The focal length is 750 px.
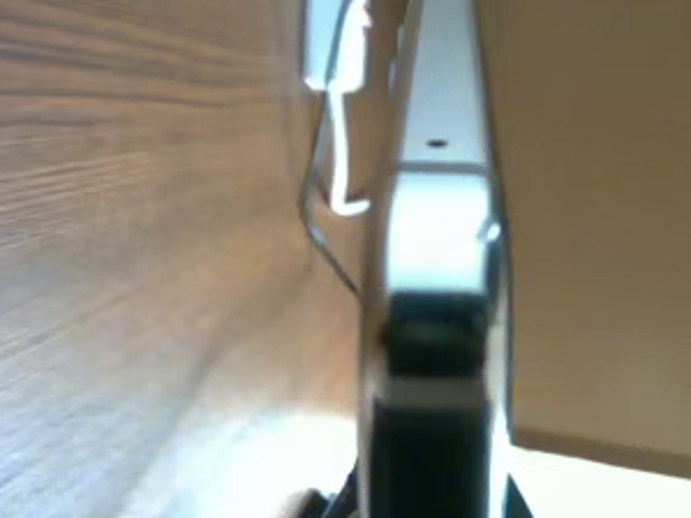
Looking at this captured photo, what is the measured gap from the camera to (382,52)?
26.08 inches

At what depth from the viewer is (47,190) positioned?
0.818 feet

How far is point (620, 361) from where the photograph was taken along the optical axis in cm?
84.1

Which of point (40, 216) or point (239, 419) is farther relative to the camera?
point (239, 419)

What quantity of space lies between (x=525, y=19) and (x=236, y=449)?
23.03 inches

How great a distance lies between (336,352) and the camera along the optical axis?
2.076 feet

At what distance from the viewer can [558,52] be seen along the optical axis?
798mm

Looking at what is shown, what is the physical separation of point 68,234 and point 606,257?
67.9 centimetres

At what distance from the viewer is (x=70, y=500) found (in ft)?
0.93

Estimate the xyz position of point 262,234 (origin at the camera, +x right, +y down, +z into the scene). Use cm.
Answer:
(-4.5, -1.4, 43.3)

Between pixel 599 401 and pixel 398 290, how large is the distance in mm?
868

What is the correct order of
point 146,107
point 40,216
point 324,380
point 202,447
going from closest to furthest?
1. point 40,216
2. point 146,107
3. point 202,447
4. point 324,380

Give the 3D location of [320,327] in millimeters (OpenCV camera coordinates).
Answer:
(-17, 50, 575)

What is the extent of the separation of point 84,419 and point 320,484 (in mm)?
375

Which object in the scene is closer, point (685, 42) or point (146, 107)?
point (146, 107)

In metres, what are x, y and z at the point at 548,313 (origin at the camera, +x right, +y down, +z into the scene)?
(0.238, 0.063, 0.855)

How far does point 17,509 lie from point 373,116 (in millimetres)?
469

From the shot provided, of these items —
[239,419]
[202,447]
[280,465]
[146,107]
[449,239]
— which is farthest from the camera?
[280,465]

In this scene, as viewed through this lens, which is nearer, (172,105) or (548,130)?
(172,105)

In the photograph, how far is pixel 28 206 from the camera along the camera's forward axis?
0.794 feet

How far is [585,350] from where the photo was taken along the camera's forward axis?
851 millimetres

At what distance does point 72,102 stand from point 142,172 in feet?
0.17

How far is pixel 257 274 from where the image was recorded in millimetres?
433
